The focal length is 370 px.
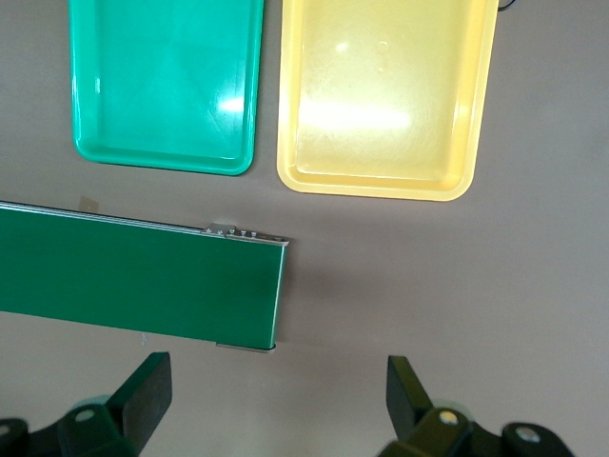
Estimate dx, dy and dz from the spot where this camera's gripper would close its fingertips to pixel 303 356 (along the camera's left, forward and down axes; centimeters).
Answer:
(-0.5, 42.2, 14.2)

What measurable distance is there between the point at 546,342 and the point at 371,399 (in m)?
0.286

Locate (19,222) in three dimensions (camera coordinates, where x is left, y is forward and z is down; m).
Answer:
(0.382, 0.484, -0.010)

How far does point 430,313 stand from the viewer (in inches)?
22.13

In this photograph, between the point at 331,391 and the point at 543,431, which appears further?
the point at 331,391

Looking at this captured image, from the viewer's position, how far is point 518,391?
0.583 m

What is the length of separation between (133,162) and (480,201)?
1.618 feet

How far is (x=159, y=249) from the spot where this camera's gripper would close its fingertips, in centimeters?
37.1

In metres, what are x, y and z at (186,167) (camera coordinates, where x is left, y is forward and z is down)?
(0.166, 0.510, -0.087)

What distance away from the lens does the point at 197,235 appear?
47.9 centimetres

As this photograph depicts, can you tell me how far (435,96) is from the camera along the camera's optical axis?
0.498m

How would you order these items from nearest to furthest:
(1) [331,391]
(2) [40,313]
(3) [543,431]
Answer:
(3) [543,431], (2) [40,313], (1) [331,391]

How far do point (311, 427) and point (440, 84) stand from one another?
568 mm

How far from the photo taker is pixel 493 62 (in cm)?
48.5

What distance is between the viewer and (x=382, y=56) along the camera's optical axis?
0.490 m

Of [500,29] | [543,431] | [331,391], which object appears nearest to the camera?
[543,431]

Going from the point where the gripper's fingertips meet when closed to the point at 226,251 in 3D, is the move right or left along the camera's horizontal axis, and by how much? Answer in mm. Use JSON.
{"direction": "left", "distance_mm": 94}

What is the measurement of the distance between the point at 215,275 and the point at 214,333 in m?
0.084

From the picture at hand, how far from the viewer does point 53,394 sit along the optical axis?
621 millimetres

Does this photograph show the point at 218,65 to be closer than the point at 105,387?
Yes

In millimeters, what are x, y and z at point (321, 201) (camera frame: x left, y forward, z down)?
(-21, 534, -41)

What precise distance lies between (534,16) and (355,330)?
0.496 meters

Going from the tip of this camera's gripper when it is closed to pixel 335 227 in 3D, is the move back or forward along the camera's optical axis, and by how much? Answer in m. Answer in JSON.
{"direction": "forward", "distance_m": 0.377}

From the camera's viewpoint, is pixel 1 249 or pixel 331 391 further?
pixel 331 391

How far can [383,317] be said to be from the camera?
567 millimetres

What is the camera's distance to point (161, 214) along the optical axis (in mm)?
549

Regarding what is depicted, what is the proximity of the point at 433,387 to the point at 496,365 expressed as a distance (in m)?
0.104
